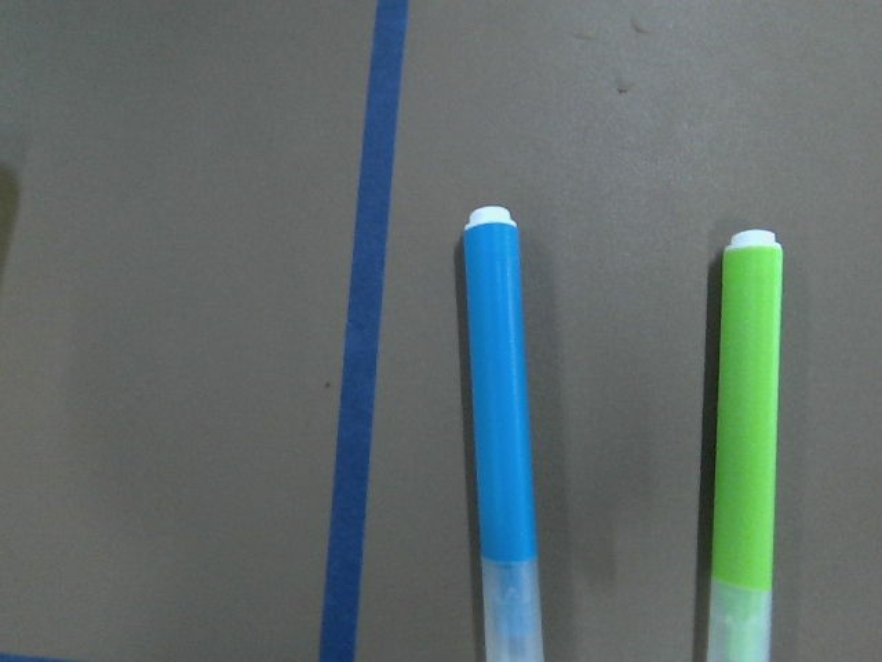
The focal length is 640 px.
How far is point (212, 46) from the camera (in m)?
0.202
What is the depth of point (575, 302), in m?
0.190
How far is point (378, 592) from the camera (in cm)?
18.0
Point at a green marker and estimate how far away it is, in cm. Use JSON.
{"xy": [754, 255], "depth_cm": 17.7}
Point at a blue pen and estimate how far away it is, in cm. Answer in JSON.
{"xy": [513, 617], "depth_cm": 16.7}
